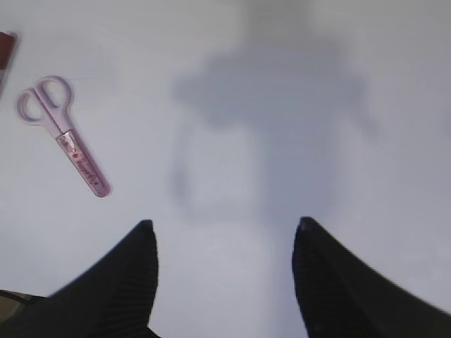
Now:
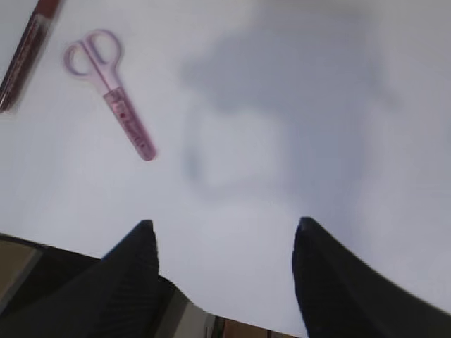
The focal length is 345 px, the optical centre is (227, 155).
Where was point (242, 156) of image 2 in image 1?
[194, 186]
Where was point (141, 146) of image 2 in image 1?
[95, 184]
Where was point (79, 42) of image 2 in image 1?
[30, 90]
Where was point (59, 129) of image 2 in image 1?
[15, 174]
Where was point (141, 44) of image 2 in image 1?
[90, 87]
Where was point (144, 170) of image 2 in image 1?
[100, 207]
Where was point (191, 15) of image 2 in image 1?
[135, 58]
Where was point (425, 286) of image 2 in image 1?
hidden
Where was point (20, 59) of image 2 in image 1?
out of view
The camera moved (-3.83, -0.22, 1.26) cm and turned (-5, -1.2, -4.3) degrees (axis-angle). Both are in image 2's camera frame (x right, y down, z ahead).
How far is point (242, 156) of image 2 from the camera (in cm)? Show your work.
Same point in image 1: (194, 186)
Lens distortion: small
Without the rotation = (194, 186) rotated by (5, 1.2, 4.3) degrees = (200, 154)
Shift in x = 200 - 242 = -42 px
Pixels from centre = 200 - 227 = -27 px
Depth = (focal length × move right - pixels from centre × move ahead) / shift = (345 × (-3.83) - (-27) × 1.26) / (-42) = (-1321.35 - (-34.02)) / (-42) = -1287.33 / (-42) = 30.7 cm
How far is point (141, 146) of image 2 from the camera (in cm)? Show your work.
Same point in image 1: (95, 184)
Lens distortion: small
Without the rotation = (95, 184) rotated by (5, 1.2, 4.3) degrees = (103, 144)
Shift in x = 103 - 141 = -38 px
Pixels from centre = 103 - 227 = -124 px
Depth = (focal length × move right - pixels from centre × move ahead) / shift = (345 × (-3.83) - (-124) × 1.26) / (-38) = (-1321.35 - (-156.24)) / (-38) = -1165.11 / (-38) = 30.7 cm
